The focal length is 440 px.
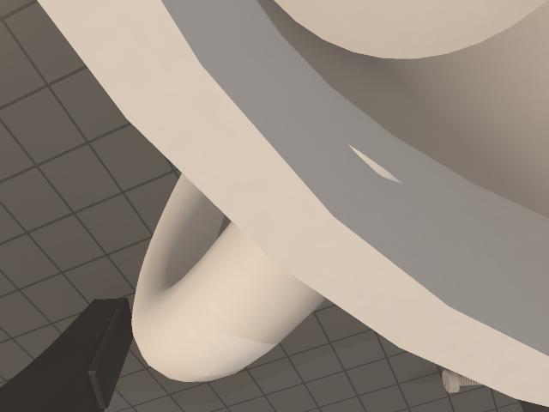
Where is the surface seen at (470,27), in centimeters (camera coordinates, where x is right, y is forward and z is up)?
(4.2, 9.3, 3.8)

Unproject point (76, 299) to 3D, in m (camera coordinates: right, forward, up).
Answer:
(-0.060, 0.132, -0.028)

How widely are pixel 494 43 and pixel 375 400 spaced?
0.128 m

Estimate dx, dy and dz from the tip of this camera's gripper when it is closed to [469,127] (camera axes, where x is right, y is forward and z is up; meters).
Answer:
(0.017, -0.070, 0.042)

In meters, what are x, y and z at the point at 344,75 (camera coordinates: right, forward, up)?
(0.010, 0.064, 0.019)

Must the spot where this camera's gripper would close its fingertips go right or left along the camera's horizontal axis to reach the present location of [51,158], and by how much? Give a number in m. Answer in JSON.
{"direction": "left", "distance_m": 0.065}

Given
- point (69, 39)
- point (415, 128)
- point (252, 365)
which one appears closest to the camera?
point (69, 39)

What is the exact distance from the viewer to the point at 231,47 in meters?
0.019

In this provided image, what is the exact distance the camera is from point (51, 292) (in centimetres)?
13.1

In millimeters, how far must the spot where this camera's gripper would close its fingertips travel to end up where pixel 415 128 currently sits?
86

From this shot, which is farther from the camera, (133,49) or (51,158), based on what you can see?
(51,158)

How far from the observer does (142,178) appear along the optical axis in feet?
0.369

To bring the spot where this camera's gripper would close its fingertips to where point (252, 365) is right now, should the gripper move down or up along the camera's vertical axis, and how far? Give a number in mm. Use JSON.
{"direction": "down", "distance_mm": 23}

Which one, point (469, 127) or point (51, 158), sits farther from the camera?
point (51, 158)

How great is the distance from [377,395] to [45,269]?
0.121 meters

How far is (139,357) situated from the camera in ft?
0.479

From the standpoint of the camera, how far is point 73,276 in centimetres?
12.8

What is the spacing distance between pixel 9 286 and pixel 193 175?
13.9 cm

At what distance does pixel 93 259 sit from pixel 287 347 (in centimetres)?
6.8

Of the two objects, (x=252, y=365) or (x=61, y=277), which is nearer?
(x=61, y=277)

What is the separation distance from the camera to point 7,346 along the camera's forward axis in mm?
141

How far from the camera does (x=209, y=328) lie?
34 mm

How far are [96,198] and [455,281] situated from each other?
4.29 inches

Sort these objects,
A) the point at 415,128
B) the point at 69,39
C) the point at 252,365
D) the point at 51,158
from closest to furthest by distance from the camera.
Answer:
the point at 69,39, the point at 415,128, the point at 51,158, the point at 252,365

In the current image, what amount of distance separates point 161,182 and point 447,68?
7.2cm

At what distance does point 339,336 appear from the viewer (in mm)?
144

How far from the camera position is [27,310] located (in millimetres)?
134
